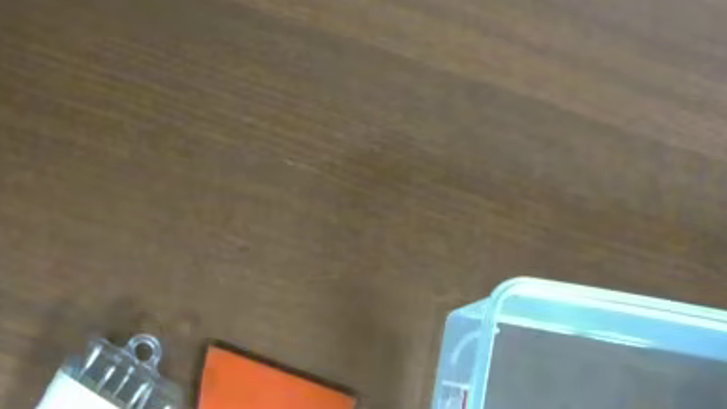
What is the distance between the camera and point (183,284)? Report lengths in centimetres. That's 37.3 centimetres.
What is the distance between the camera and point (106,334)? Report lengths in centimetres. That's 35.6 centimetres.
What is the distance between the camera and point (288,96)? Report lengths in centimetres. That's 41.6 centimetres.
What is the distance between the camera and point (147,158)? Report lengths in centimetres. That's 38.7 centimetres.
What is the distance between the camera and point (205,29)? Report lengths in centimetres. That's 41.5 centimetres.
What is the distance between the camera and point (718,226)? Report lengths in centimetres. That's 45.9 centimetres.
